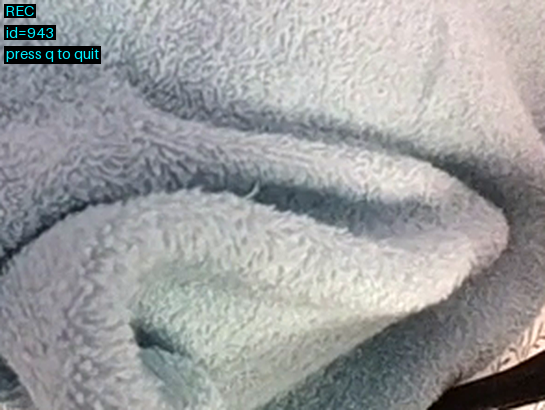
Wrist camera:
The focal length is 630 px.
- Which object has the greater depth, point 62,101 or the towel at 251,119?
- Out of point 62,101 and the towel at 251,119, the one further from the camera is the towel at 251,119.
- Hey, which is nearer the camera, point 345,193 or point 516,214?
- Between point 345,193 and point 516,214, the one more in the foreground is point 345,193.
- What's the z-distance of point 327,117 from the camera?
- In camera coordinates, point 327,117 has a depth of 176mm.
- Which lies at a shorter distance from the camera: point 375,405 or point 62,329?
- Of point 375,405 and point 62,329, the shallower in depth is point 62,329.
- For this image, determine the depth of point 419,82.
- The camera depth at point 419,82 is 187mm.
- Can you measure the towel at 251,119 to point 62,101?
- The straight-line distance between the towel at 251,119 and point 62,101 is 50mm.
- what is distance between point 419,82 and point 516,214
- The estimated distance from point 516,214 to point 419,82 is 65mm.
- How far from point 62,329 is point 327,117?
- The estimated distance from point 62,329 to point 327,117 is 108mm.
